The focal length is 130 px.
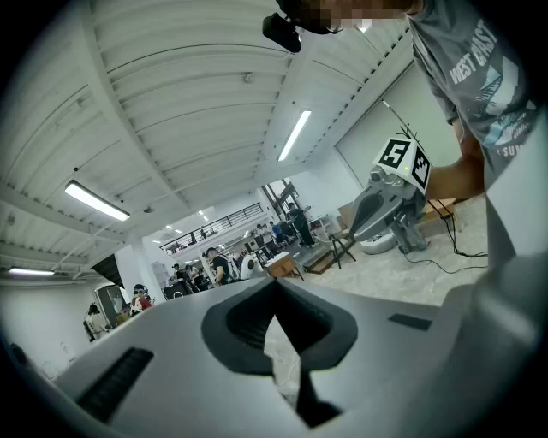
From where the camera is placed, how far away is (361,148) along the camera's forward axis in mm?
2617

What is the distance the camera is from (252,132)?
6.184 feet

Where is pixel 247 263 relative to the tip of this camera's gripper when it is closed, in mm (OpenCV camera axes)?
(-436, 713, 1913)

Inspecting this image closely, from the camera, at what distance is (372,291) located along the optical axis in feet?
4.229

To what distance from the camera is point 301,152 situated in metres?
3.454

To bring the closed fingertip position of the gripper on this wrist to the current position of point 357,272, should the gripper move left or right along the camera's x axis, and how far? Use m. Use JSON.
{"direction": "right", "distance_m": 1.450}

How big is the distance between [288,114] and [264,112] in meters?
0.453

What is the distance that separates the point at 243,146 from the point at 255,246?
3868 millimetres

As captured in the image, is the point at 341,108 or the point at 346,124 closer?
the point at 341,108

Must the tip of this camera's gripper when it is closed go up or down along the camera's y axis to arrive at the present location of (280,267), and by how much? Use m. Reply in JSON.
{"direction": "down", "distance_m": 1.066}

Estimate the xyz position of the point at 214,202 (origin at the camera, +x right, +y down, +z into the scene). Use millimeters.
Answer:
(-1421, -345, 2961)

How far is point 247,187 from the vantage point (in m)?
3.321

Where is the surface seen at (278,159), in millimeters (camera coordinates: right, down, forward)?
(114, -1167, 2505)

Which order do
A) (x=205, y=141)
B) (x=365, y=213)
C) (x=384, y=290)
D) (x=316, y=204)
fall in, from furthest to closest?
(x=316, y=204), (x=205, y=141), (x=384, y=290), (x=365, y=213)

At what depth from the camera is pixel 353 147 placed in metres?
2.777

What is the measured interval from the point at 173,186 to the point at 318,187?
13.216ft

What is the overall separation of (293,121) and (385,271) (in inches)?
114.41

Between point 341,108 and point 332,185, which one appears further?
point 332,185

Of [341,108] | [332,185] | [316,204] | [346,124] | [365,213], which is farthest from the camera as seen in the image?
[316,204]

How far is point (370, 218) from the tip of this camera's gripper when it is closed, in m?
0.193

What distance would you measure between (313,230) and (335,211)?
42.90 inches

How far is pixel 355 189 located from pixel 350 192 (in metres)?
0.190

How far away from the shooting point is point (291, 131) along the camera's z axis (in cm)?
184.2

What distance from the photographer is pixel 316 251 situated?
12.134 feet

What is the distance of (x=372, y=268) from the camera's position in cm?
171.7

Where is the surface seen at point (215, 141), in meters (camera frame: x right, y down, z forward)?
(-0.869, -1.132, 1.689)

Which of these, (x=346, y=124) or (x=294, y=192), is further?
(x=294, y=192)
